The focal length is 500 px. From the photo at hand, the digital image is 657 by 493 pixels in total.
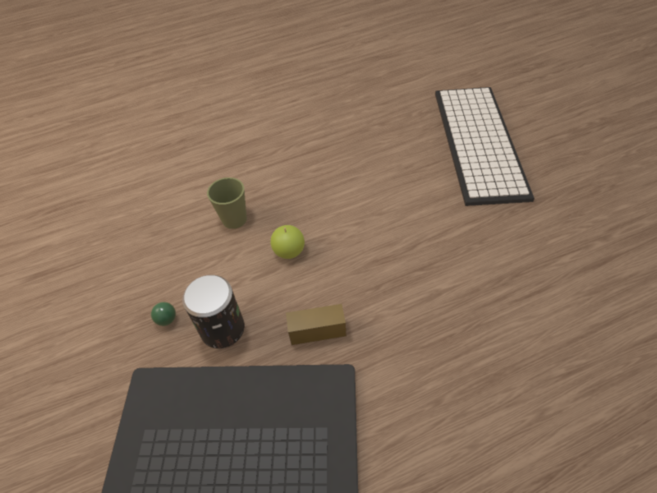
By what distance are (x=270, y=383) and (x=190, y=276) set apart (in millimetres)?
264

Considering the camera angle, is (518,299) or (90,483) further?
(518,299)

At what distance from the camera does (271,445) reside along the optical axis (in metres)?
0.697

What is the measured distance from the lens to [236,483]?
670 mm

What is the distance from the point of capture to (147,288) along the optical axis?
888mm

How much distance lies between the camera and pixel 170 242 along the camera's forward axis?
0.951 meters

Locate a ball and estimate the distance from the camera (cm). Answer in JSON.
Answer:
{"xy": [163, 314], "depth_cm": 81.2}

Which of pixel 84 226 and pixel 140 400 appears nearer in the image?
pixel 140 400

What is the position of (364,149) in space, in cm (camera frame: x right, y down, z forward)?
(7.7, -21.0, 108.3)

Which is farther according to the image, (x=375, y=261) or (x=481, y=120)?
(x=481, y=120)

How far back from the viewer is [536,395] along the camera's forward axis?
0.733m

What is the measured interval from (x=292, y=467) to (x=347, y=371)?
157mm

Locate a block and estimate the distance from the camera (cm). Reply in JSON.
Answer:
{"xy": [316, 324], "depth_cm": 77.5}

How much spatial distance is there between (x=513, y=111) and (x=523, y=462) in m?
0.767

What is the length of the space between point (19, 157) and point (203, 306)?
71.5 cm

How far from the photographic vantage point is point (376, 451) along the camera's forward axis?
2.287ft

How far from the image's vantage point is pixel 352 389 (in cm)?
74.2

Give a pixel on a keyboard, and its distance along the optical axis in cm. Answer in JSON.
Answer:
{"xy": [482, 148], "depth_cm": 103.9}

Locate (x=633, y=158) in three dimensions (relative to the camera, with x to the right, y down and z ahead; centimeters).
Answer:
(62.2, -18.0, 102.0)

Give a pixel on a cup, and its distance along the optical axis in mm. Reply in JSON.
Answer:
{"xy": [225, 194], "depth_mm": 957}

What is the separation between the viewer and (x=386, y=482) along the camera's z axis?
2.204ft
